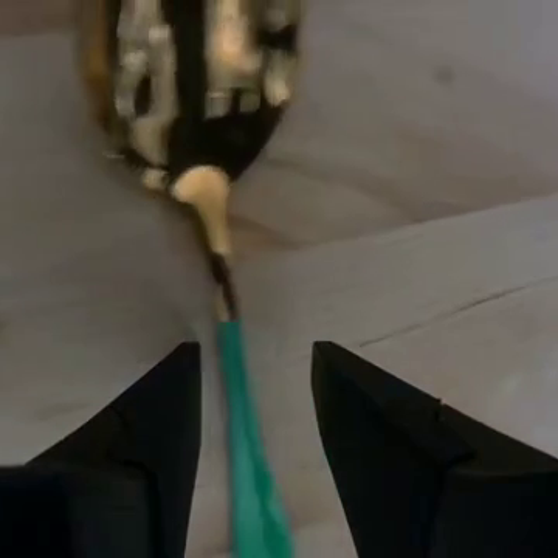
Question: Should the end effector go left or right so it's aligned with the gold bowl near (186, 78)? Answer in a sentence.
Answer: To center on the gold bowl near (186, 78), the arm must translate left.

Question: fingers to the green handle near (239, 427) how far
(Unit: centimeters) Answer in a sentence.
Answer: The gap from the gripper tips to the green handle near (239, 427) is around 2.0 centimeters.

